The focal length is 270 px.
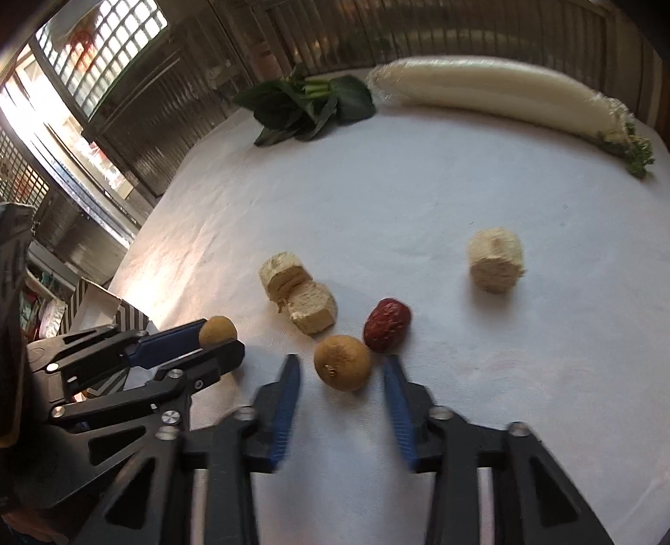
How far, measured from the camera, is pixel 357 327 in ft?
0.462

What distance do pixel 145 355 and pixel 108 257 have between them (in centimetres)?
215.3

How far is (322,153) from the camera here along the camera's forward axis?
0.247 m

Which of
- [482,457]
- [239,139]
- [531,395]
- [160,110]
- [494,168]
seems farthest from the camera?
[160,110]

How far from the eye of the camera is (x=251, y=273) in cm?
18.8

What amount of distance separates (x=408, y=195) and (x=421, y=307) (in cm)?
8.7

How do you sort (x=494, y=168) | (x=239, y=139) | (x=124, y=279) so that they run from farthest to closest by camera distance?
(x=239, y=139) > (x=124, y=279) > (x=494, y=168)

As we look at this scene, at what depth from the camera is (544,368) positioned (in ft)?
0.314

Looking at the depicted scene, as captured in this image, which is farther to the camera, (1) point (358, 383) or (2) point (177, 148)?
(2) point (177, 148)

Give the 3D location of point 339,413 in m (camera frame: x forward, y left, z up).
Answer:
(0.118, -0.002, -0.069)

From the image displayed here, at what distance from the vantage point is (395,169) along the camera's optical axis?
0.202 metres

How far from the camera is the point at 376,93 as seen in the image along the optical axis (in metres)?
0.265

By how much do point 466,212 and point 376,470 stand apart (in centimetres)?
16.0

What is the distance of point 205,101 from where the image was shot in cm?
50.5

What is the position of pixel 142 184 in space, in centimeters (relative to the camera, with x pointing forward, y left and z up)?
(87.3, 80.8, 39.4)

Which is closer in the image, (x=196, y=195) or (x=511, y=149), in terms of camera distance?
(x=511, y=149)

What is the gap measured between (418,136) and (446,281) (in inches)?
6.23

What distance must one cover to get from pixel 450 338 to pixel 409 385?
1.71 inches

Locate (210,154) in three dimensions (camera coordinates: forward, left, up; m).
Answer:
(0.370, 0.201, 0.196)

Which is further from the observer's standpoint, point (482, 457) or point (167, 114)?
point (167, 114)

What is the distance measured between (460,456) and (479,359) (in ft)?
0.226

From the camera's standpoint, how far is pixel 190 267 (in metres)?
0.219

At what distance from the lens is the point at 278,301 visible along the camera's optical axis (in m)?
0.152
